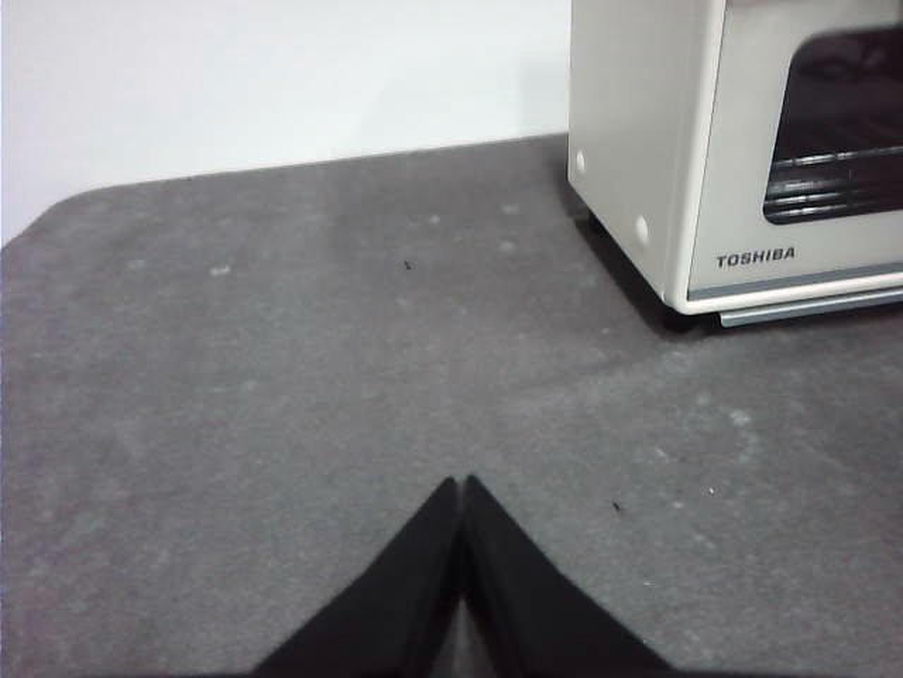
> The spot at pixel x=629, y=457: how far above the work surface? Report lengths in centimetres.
It's 0.0 centimeters up.
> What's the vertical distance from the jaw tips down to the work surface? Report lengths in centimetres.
I'd estimate 11.9 centimeters.
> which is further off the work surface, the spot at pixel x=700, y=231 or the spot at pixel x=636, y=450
The spot at pixel x=700, y=231 is higher.
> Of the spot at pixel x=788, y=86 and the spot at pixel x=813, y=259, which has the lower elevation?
It's the spot at pixel x=813, y=259.
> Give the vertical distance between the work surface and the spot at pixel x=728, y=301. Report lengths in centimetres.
It's 3.1 centimeters up.
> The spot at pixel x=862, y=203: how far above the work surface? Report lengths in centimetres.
Its height is 7.6 centimeters.
